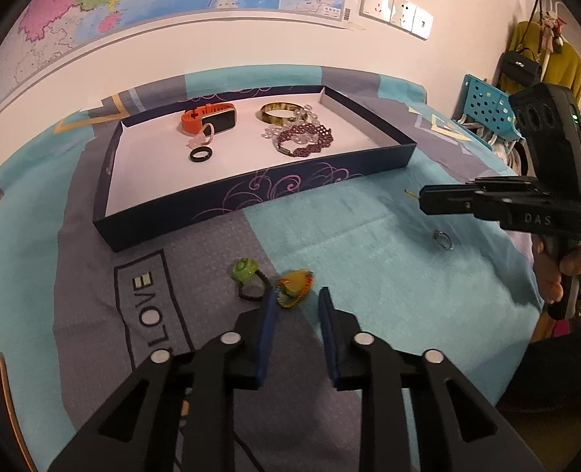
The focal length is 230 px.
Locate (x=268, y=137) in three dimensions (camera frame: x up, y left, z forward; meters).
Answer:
(0.105, 0.024, 0.233)

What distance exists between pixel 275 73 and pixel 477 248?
0.40m

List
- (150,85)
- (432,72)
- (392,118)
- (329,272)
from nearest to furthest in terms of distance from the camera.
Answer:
(329,272) < (150,85) < (392,118) < (432,72)

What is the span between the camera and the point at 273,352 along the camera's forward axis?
0.358 ft

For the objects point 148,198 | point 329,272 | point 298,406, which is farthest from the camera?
point 148,198

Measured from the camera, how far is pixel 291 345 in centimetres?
11.3

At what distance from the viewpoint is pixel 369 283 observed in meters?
0.14

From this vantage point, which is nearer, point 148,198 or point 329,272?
point 329,272

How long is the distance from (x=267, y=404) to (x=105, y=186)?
0.611 feet

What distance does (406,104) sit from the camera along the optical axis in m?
0.41

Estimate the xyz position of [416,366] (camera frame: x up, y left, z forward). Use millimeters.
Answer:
(-45, -44, 63)

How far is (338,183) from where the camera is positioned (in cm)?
19.9

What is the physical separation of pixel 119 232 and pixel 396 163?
25.3cm

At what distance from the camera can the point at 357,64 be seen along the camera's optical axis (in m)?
0.40

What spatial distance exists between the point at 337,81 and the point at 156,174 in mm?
399

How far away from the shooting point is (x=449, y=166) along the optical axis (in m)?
0.26

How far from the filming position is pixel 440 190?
0.483 ft

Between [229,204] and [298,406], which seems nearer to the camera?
[298,406]

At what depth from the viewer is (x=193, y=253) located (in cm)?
14.1

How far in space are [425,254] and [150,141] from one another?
0.30 m

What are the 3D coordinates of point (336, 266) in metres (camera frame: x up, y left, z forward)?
(-0.020, -0.029, 0.146)

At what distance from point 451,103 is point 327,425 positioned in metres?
1.00

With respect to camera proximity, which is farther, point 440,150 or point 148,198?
point 440,150
